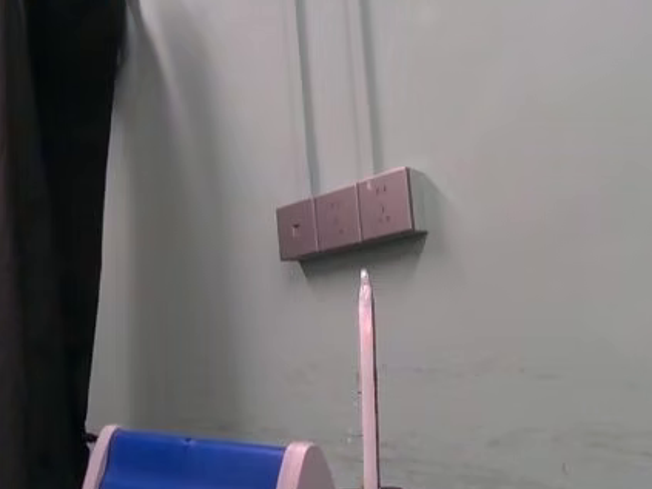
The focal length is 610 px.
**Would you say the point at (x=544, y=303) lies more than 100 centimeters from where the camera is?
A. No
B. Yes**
A

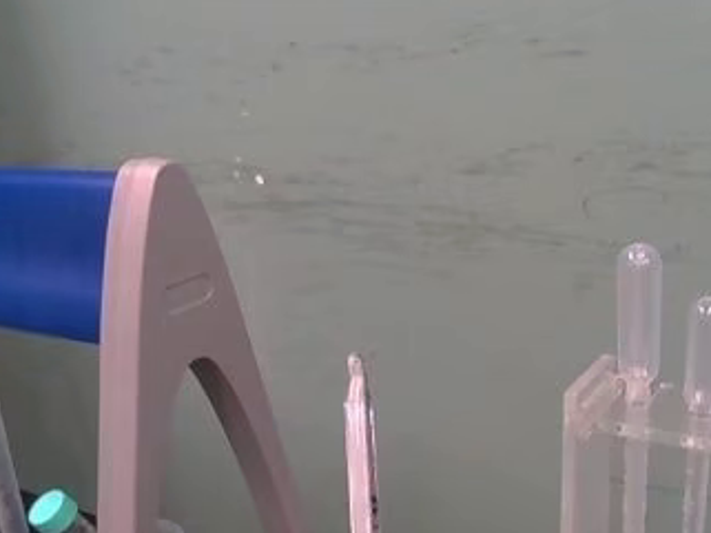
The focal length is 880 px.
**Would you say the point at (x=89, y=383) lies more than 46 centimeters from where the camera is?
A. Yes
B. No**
A

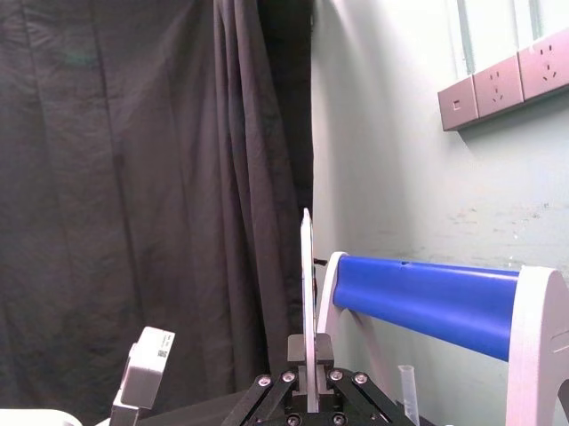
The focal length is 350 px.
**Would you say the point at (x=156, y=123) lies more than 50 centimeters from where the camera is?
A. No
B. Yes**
B

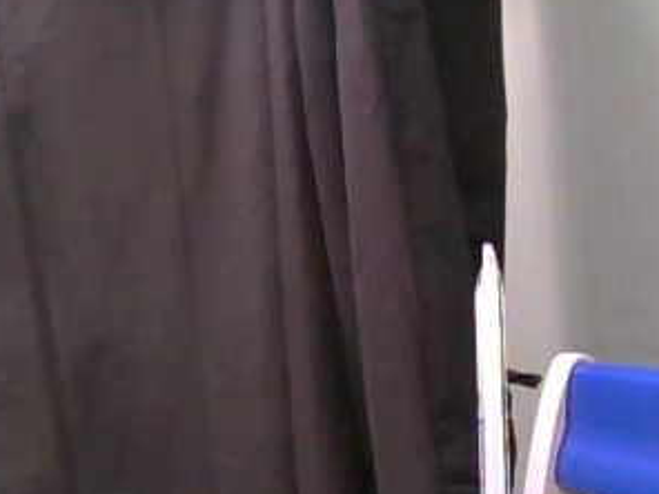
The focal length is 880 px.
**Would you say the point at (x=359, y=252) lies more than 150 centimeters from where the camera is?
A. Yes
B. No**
B

